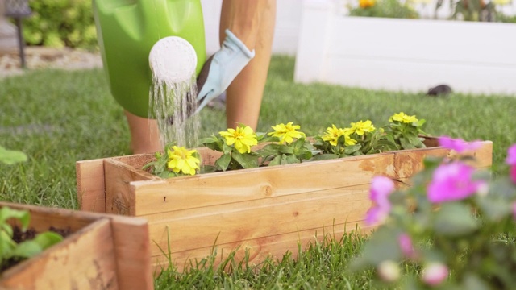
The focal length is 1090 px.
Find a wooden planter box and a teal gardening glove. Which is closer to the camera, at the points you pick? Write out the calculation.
Wooden planter box: at (247, 200), depth ≈ 171.9 cm
Teal gardening glove: at (222, 69), depth ≈ 199.6 cm
Comparison: 171.9 < 199.6
Answer: wooden planter box
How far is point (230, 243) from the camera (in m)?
1.719
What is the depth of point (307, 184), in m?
1.779
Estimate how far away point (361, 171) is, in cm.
183.9
